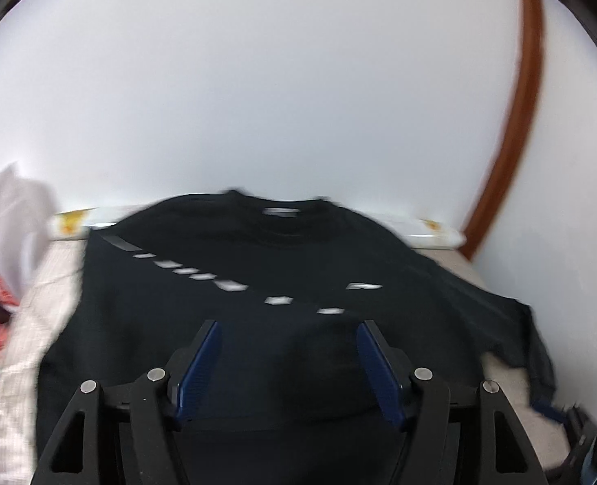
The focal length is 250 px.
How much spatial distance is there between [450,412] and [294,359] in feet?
0.678

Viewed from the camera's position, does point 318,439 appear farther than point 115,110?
No

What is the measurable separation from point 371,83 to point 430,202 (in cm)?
30.5

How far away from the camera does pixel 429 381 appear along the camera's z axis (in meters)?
0.066

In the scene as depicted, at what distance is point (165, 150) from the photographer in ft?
1.092

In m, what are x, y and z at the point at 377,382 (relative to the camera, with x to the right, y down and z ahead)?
(0.031, 0.053, 0.082)

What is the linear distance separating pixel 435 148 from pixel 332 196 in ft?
0.819

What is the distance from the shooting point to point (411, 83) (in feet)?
1.157

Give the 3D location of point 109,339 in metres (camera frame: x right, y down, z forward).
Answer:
(-0.199, 0.099, 0.194)

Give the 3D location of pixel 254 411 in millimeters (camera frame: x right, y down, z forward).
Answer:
(-39, 152, 188)

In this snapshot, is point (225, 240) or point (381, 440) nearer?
point (381, 440)

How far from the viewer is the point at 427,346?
0.929 feet

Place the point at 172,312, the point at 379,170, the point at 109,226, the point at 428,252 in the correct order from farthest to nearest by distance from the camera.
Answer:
1. the point at 428,252
2. the point at 379,170
3. the point at 109,226
4. the point at 172,312

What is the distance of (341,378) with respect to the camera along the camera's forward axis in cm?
23.5

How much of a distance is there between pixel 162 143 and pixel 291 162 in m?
0.211

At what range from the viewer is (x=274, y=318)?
28.3 centimetres

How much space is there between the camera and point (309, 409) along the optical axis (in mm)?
199

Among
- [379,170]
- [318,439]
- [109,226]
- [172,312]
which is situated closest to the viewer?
[318,439]

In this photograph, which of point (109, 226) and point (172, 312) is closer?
point (172, 312)

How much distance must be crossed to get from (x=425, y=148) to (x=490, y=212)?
0.926 ft

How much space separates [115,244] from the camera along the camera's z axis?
11.39 inches

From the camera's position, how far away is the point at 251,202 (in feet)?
1.332

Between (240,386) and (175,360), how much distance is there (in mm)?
160
